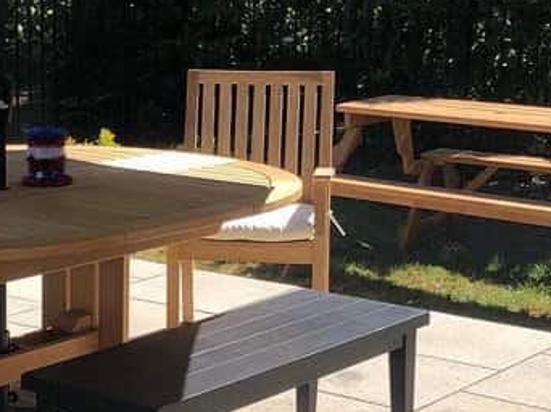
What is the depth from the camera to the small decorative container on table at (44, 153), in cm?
422.3
